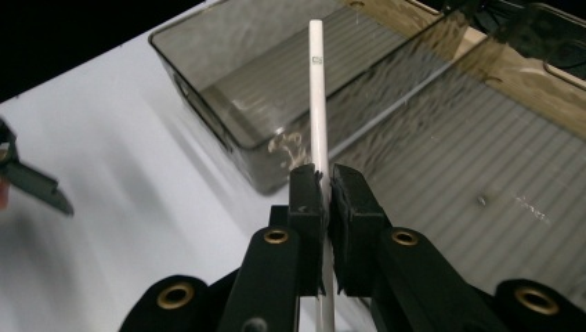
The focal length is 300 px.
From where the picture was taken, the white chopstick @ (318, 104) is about 109 millimeters away.
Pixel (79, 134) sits 308 millimeters from the camera.
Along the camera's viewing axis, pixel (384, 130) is 218 millimeters out.
